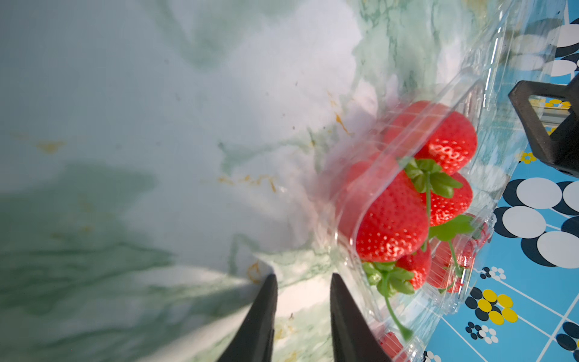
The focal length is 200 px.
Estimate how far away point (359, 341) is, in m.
0.06
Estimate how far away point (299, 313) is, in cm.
12.2
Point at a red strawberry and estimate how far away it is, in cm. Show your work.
Location: (451, 146)
Endpoints: (438, 163), (471, 123)
Span in pixels = sqrt((471 - 438)**2 + (163 - 123)**2) = 52 px
Physical span ~ 2.7 cm
Distance = focal length * physical span / span in pixels = 200 * 2.7 / 52 = 10.4 cm
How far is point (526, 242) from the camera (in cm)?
55.0
